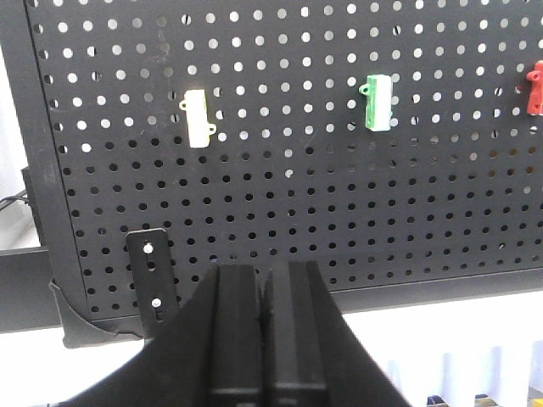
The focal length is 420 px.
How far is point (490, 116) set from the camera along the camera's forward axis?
0.314 metres

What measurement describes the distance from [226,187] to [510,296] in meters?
0.262

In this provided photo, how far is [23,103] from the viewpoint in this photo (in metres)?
0.281

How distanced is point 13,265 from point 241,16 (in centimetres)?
26.6

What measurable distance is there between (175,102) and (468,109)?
0.214 meters

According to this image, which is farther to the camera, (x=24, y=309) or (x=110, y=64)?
(x=24, y=309)

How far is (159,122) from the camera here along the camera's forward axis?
0.293m

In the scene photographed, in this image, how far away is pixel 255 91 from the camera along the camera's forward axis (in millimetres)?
293

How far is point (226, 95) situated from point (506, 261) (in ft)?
0.877

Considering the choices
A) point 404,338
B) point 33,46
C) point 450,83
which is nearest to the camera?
point 33,46

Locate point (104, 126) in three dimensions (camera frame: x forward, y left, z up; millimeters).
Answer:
(290, 109, 40)

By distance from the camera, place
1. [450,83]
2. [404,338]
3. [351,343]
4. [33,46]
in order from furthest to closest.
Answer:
[404,338] > [450,83] > [33,46] > [351,343]

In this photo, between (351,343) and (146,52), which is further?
(146,52)

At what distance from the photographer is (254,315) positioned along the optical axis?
88mm

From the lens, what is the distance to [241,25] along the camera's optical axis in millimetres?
281

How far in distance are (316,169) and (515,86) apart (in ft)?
0.519

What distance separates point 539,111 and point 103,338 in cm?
37.1

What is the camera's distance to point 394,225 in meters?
0.332

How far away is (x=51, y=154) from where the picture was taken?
0.956ft

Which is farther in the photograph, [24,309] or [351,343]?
[24,309]

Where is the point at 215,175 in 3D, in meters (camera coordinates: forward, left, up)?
(0.307, 0.034, 0.007)

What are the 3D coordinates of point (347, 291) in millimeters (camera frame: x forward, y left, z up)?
(346, -70, -87)

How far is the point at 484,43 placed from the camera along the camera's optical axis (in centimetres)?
30.0
